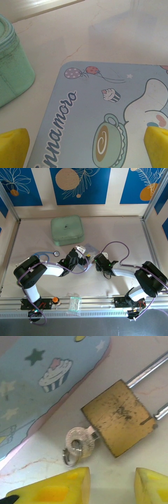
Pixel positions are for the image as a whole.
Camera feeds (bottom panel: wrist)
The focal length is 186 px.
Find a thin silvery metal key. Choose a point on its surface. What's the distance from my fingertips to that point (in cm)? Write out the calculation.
Where the fingertips would meet: pixel (113, 476), depth ≈ 9.4 cm
Thin silvery metal key: pixel (80, 441), depth ≈ 9.4 cm
Forward = object depth − fingertip depth = 9.4 − 9.4 = 0.0 cm
Right of the fingertips ≈ -1.6 cm
Down from the fingertips ≈ -1.8 cm
Distance = √(forward² + right² + down²) = √(0.0² + (-1.6)² + (-1.8)²) = 2.4 cm
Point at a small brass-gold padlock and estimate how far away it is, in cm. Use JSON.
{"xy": [120, 417], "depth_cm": 8.7}
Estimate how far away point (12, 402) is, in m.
0.07
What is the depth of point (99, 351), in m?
0.09
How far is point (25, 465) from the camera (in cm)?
10.4
